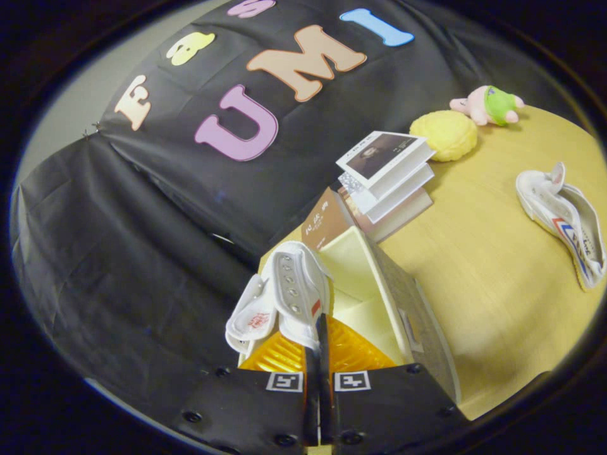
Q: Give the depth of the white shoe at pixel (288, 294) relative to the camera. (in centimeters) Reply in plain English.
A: 12.8 cm or so.
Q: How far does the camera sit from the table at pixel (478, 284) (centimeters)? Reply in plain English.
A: It's 19.8 cm away.
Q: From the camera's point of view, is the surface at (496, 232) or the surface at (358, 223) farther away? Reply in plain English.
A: That's the surface at (358, 223).
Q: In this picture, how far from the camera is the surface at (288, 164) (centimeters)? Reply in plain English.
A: Roughly 82.5 cm.
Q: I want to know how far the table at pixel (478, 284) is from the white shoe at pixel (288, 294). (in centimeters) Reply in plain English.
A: It's about 26.0 cm.
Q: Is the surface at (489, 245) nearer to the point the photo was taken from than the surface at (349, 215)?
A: Yes.
